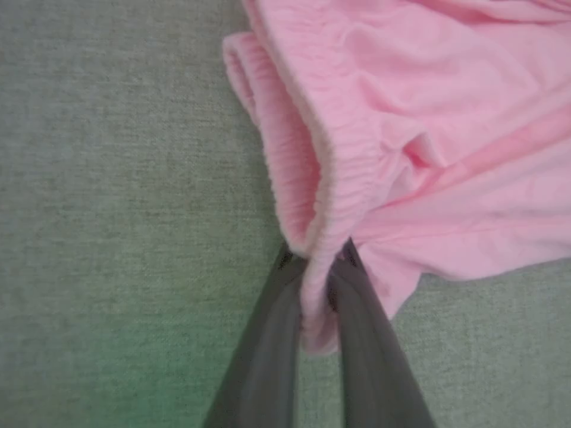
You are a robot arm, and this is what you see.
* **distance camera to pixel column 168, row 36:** 10 centimeters
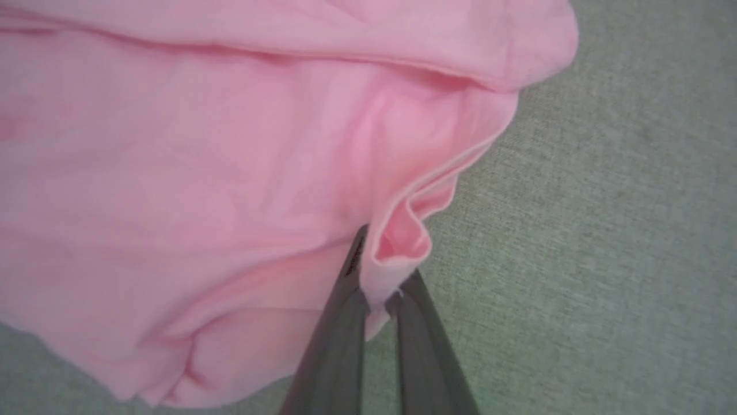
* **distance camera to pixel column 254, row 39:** 10 centimeters
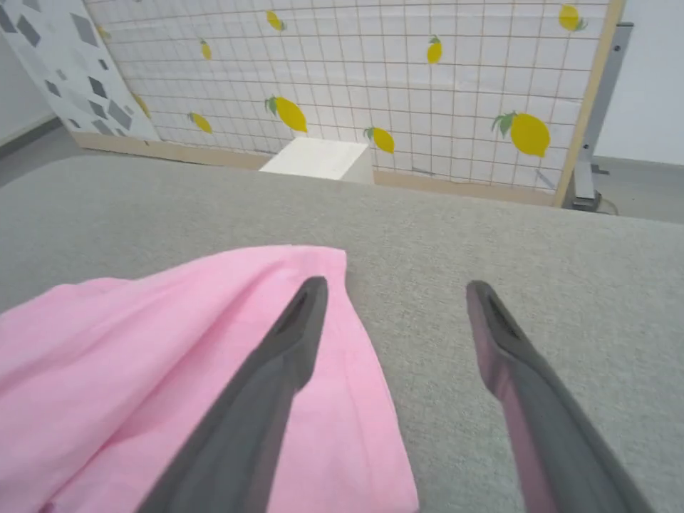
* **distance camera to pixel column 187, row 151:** 111 centimeters
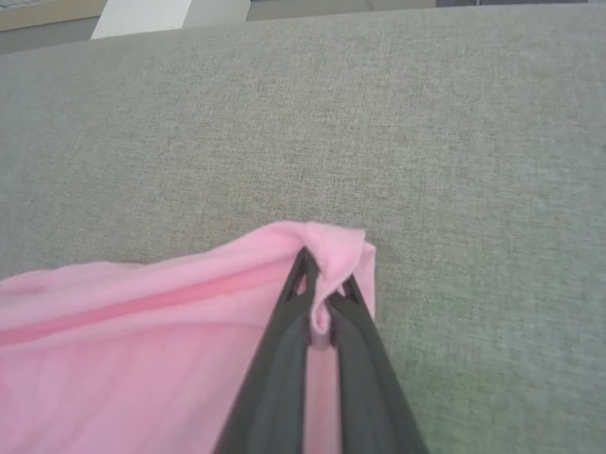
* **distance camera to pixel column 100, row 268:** 15 centimeters
